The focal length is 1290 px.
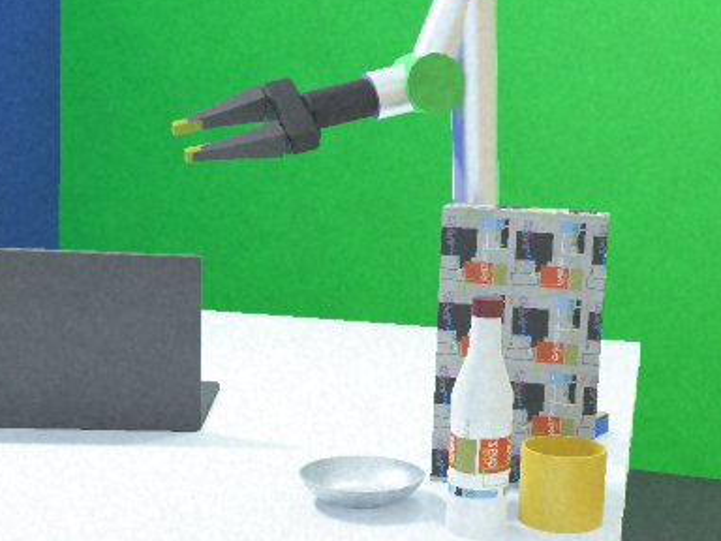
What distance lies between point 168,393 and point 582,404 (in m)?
0.518

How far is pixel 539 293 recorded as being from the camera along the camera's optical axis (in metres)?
1.371

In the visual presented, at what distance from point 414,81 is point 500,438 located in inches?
17.80

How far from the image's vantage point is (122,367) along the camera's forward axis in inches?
62.31

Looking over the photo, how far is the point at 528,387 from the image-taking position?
1.386 metres

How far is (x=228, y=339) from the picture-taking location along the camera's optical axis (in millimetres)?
2212

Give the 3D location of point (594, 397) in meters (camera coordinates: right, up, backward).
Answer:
(0.252, -0.137, -1.373)

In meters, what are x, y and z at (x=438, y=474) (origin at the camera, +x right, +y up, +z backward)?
(0.086, -0.225, -1.419)

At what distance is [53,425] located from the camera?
5.263ft

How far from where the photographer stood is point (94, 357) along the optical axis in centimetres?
157.9

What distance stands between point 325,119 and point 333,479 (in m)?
0.400

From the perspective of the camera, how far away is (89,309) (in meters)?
1.562

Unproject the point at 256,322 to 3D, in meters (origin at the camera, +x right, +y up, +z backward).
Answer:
(-0.188, -0.094, -2.382)

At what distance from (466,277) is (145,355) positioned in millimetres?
427

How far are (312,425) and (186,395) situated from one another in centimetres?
16.7

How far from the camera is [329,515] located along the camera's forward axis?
1.301m

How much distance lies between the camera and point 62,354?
1578 millimetres
